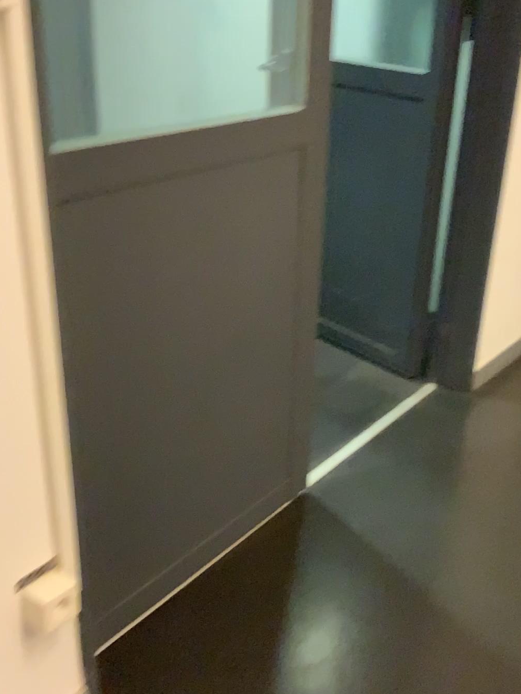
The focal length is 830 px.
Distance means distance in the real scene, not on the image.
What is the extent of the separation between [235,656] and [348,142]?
6.08 feet

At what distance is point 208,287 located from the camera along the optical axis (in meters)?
1.72

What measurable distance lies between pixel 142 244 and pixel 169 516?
637 millimetres

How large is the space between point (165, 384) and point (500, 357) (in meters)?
1.70

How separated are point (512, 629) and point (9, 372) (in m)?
1.25

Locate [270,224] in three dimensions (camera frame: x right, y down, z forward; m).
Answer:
(0.02, -0.27, 1.84)

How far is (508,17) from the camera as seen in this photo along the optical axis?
2.44m

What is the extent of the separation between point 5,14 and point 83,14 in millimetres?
250

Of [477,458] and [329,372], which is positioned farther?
[329,372]

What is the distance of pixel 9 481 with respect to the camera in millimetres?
1294

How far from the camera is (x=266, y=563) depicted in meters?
2.03

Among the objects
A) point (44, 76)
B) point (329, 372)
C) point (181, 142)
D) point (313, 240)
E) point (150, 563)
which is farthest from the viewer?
point (329, 372)

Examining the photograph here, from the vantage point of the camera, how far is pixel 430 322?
2.93 meters

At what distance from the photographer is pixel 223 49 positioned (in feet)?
5.19

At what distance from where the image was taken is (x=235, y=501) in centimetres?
203

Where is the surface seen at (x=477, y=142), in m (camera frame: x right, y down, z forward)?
(0.69, -0.65, 2.63)

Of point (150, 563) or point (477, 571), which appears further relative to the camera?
point (477, 571)

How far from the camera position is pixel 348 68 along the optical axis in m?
2.85

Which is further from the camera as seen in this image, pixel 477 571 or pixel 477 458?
pixel 477 458

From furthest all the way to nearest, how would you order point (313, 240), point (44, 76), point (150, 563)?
point (313, 240) > point (150, 563) > point (44, 76)

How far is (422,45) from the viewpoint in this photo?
9.22 ft

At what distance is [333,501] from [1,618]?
110cm

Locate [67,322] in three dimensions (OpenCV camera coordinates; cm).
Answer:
(-31, -4, 138)
